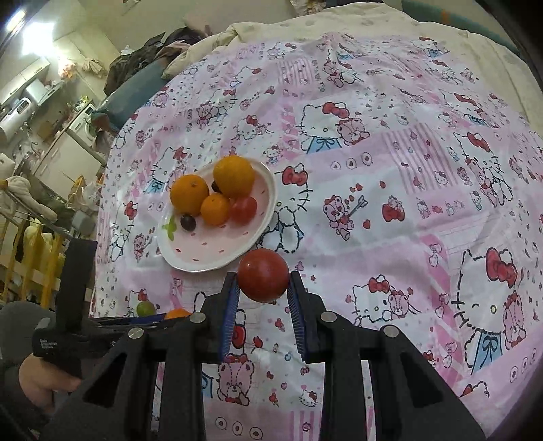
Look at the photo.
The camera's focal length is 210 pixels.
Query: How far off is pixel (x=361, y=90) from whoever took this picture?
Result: 30.5 centimetres
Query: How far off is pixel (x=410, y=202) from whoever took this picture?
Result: 19.7 centimetres
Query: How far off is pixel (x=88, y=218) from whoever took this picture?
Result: 143.9 centimetres
